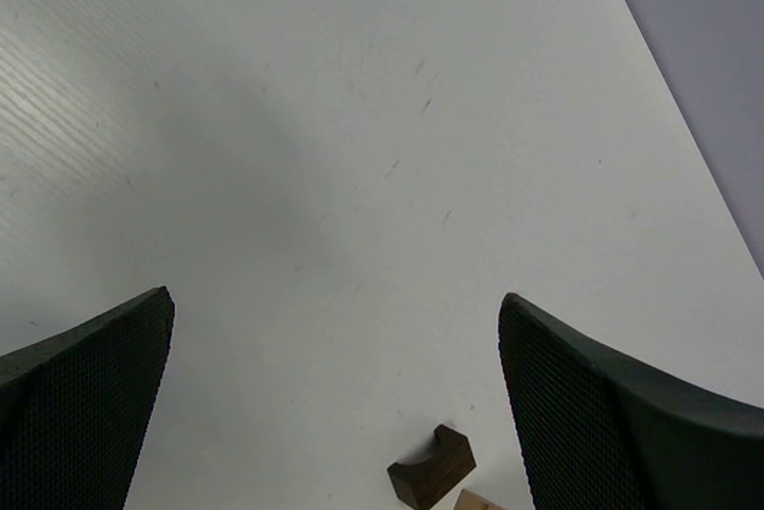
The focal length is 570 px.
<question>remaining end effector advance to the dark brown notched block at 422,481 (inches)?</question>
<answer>Around 1.5 inches forward.</answer>
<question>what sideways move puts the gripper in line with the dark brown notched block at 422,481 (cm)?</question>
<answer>I'd say 5.4 centimetres to the right.</answer>
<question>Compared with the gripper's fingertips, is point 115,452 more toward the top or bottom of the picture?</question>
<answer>Point 115,452 is closer to the bottom edge than the gripper's fingertips.</answer>
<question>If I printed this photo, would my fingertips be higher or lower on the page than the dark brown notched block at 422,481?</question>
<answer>The fingertips are higher in the photo.</answer>
